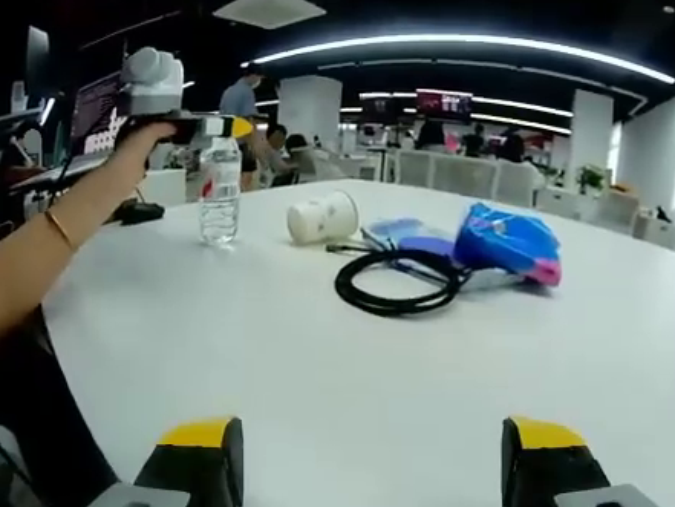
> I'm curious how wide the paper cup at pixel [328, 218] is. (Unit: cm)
6.0 centimeters.
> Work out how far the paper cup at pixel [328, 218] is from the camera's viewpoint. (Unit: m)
0.439 meters.
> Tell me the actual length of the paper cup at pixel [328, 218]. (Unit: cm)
9.7 centimeters.
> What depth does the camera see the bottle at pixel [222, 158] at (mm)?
374 millimeters.
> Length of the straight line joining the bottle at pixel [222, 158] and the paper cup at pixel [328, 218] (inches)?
6.6 inches.
